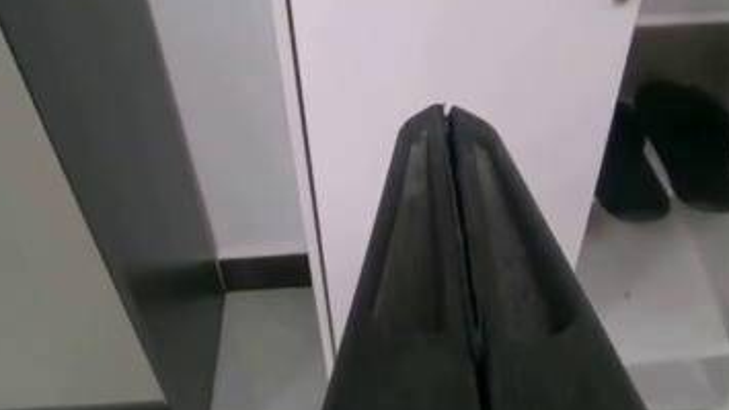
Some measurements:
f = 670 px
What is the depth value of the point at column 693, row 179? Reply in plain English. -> 60.2cm, roughly.
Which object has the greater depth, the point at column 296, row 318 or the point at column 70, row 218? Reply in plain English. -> That's the point at column 296, row 318.
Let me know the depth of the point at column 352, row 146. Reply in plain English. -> I'd estimate 47.2cm.
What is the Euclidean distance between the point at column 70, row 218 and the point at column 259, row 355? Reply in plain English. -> The distance is about 41.4cm.
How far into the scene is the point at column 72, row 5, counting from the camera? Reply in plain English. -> Its depth is about 49.1cm.
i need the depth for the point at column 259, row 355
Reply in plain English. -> Around 87.3cm.
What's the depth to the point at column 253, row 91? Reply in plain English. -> Roughly 73.6cm from the viewpoint.
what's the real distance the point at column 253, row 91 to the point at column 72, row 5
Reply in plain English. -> 26.2cm or so.
